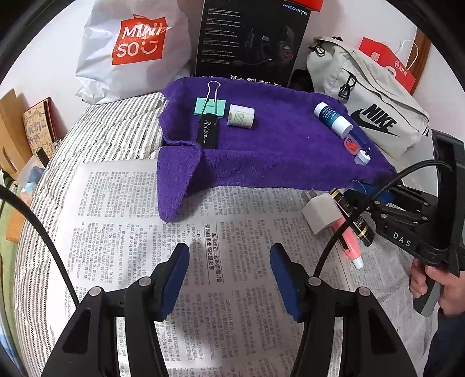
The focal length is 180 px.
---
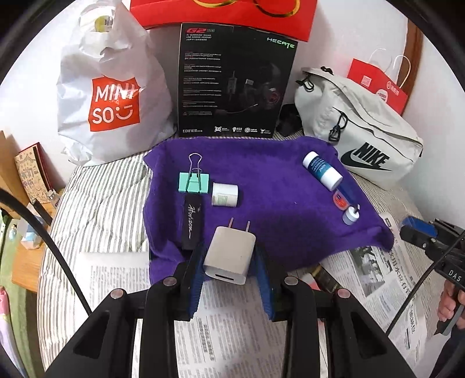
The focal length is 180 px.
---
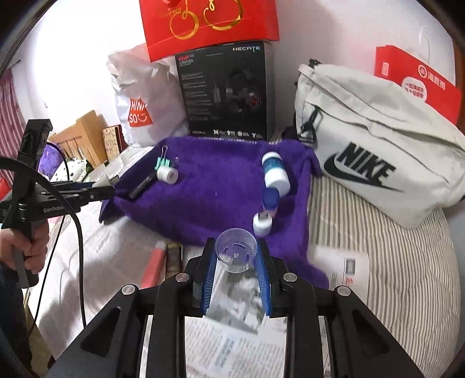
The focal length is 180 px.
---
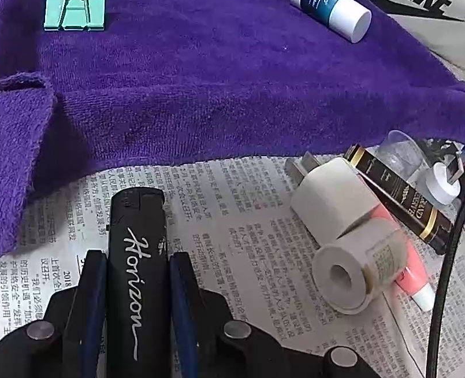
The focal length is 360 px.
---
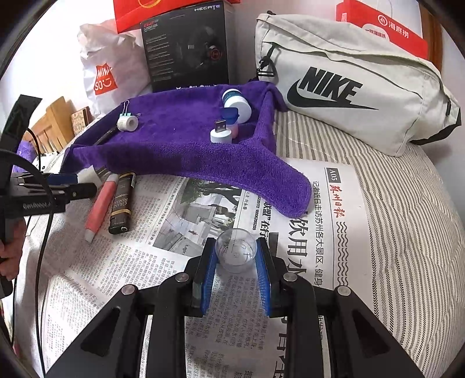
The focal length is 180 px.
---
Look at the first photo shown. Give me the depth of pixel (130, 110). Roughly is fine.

23 cm

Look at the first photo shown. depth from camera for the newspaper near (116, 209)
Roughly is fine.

14 cm

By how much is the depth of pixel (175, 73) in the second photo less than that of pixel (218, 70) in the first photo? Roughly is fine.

5 cm

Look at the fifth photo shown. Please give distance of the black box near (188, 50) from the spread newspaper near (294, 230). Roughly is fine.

41 cm

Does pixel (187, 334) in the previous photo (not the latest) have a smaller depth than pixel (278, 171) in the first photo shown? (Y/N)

Y

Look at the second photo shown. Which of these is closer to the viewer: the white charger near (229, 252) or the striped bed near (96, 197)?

the white charger

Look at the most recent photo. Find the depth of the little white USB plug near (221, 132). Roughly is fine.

18 cm

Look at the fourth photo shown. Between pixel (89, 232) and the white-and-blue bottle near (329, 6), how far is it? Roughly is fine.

28 cm

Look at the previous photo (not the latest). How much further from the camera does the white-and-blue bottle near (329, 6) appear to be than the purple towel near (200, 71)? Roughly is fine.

8 cm

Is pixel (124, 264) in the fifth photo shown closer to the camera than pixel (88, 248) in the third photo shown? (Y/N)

Y

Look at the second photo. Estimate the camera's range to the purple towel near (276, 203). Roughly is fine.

25 cm

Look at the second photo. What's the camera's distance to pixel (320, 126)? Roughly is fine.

31 cm

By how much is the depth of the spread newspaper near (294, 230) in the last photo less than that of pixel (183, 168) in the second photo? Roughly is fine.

14 cm

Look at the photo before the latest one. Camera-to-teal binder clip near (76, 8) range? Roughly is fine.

20 cm

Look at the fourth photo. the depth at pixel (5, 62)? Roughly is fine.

14 cm

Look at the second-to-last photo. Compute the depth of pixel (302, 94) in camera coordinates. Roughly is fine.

16 cm

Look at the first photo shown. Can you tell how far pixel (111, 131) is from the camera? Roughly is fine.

20 cm

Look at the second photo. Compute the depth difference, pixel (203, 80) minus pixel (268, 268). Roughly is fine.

17 cm

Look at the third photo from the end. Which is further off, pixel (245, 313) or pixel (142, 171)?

pixel (142, 171)

